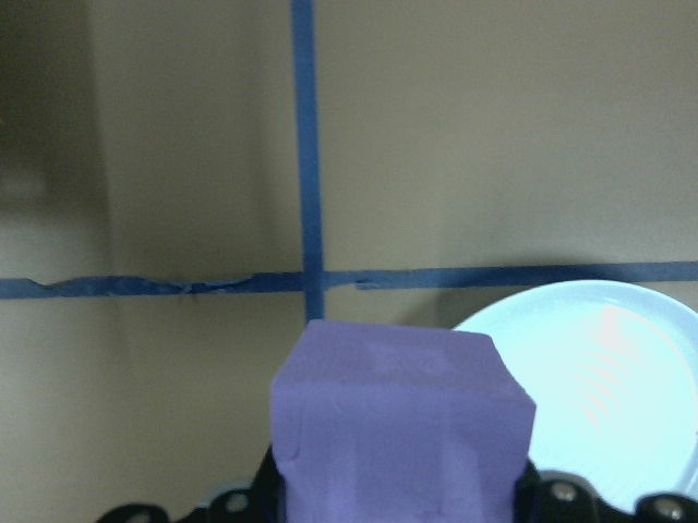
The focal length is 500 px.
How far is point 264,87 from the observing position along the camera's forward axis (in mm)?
229

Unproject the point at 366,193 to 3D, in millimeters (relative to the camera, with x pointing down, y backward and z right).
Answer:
(-32, -240, 6)

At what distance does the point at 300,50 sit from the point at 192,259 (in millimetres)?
110

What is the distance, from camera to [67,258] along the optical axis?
0.24m

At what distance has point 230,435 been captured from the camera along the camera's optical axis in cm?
26.5

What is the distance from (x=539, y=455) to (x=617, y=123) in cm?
17.1

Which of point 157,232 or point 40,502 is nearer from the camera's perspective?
point 157,232

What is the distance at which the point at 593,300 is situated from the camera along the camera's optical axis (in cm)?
24.5

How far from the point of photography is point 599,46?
0.751 feet

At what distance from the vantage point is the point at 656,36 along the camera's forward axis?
229 mm

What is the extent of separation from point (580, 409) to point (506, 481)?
157 mm

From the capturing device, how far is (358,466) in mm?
131

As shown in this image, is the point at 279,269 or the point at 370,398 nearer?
the point at 370,398

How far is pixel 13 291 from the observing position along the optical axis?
247mm

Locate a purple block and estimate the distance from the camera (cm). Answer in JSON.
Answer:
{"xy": [399, 418], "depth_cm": 13.0}

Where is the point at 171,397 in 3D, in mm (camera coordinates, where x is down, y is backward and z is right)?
(70, -260, -94)

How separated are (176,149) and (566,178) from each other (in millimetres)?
184

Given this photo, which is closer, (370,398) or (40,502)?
(370,398)
